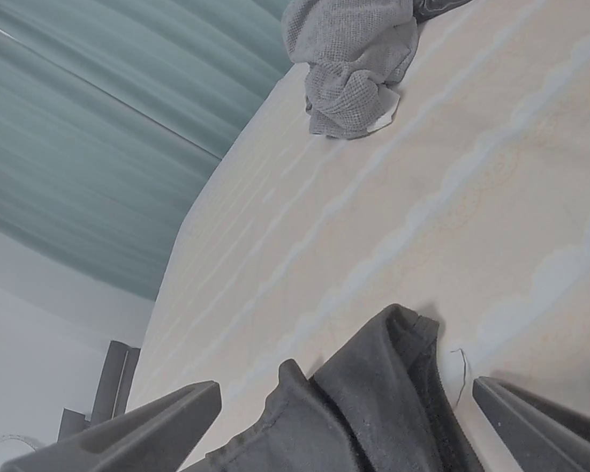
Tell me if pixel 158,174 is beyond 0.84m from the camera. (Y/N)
Y
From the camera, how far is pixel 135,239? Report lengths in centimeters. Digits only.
191.2
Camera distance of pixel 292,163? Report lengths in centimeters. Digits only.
37.4
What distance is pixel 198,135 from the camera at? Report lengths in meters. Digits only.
1.491
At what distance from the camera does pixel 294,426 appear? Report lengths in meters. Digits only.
0.143
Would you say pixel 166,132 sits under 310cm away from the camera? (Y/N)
Y
